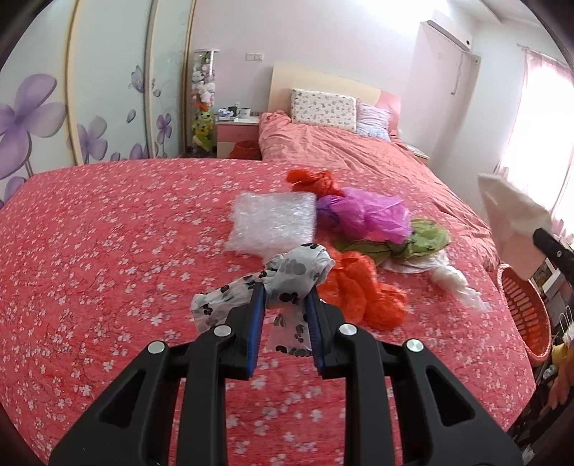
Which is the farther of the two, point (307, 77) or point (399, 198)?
point (307, 77)

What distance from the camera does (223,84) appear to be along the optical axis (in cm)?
182.1

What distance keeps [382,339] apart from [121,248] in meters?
0.311

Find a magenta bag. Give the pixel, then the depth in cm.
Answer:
(366, 212), 26.7 cm

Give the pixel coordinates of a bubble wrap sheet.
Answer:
[276, 222]

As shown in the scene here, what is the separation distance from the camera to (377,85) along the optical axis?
194.2 centimetres

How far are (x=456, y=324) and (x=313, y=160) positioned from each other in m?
1.141

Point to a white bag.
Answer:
[452,280]

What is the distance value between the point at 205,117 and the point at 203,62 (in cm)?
58.2

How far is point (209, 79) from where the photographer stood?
1625mm

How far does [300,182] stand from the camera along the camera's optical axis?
0.307 meters

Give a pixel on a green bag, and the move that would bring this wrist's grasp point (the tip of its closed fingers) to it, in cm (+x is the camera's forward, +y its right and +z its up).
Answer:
(423, 238), offset (15.2, 20.5, 2.8)

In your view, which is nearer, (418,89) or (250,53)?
(250,53)

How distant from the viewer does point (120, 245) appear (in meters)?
0.219

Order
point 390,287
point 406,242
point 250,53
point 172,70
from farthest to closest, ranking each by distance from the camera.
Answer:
point 250,53 > point 172,70 > point 406,242 > point 390,287

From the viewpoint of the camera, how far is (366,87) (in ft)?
6.255

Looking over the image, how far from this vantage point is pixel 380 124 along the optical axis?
2034 mm

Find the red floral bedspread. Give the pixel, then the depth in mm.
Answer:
(107, 251), 207 mm

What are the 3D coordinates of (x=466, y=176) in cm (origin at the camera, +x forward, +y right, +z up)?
(218.0, 243.7, 77.7)

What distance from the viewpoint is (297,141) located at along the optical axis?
144.3 cm

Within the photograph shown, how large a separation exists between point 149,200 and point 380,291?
0.339 meters

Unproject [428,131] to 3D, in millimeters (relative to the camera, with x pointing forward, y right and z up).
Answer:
(2337, 1954, 1421)
